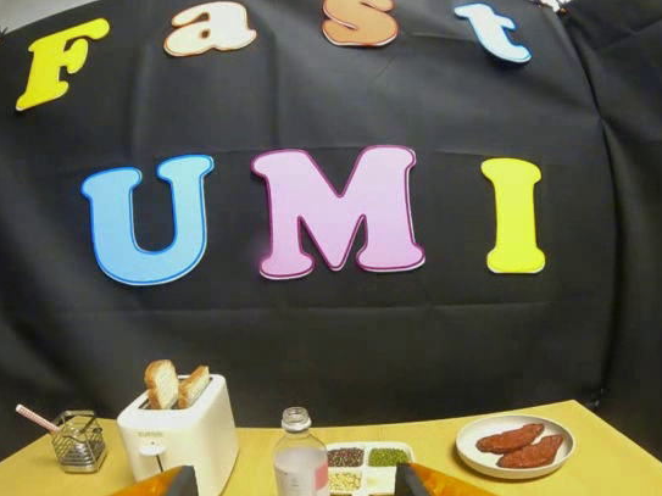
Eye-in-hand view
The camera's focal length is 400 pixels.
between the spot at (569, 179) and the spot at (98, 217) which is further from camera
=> the spot at (569, 179)
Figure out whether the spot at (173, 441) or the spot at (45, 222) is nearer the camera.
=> the spot at (173, 441)
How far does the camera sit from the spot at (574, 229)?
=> roughly 91.4 centimeters
